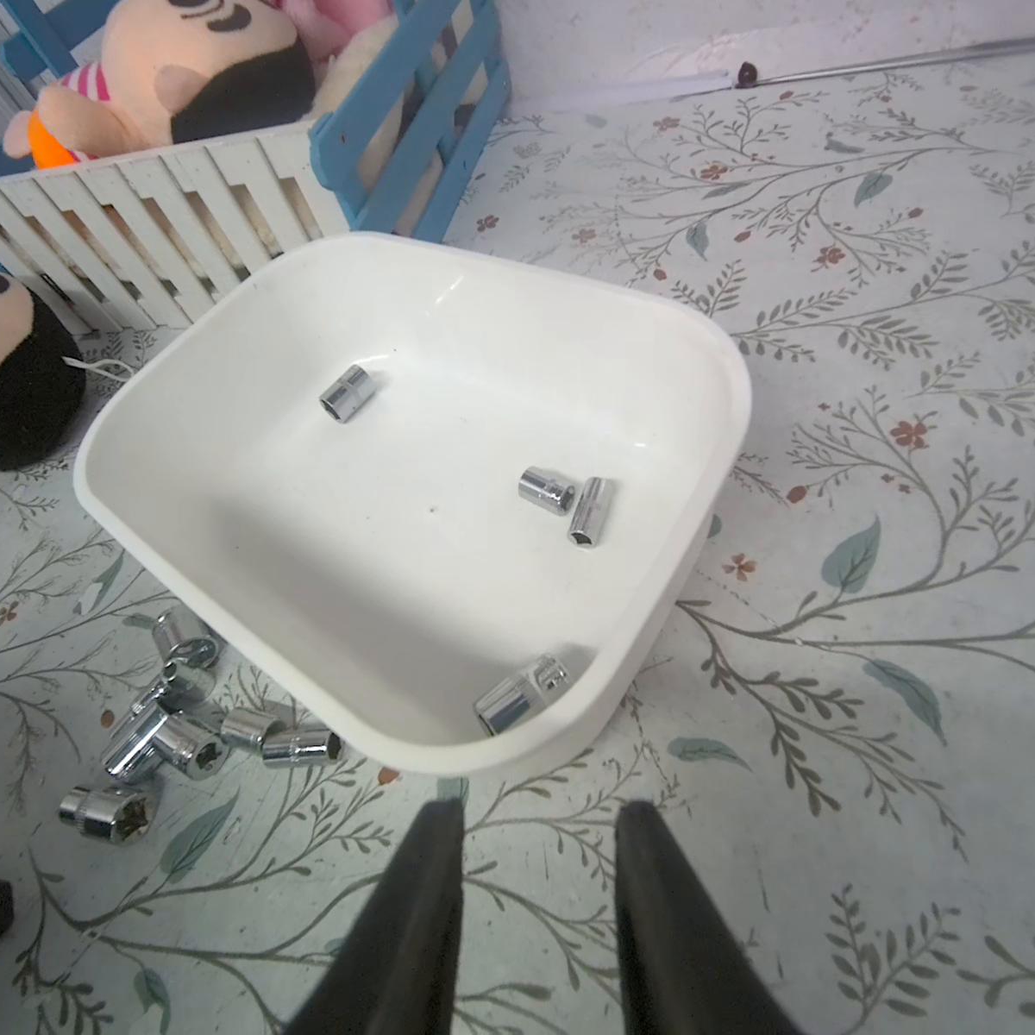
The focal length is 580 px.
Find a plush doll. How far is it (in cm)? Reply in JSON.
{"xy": [206, 66], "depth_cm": 31.2}
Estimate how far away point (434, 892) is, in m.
0.07
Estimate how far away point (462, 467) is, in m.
0.27
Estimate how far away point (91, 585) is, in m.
0.29
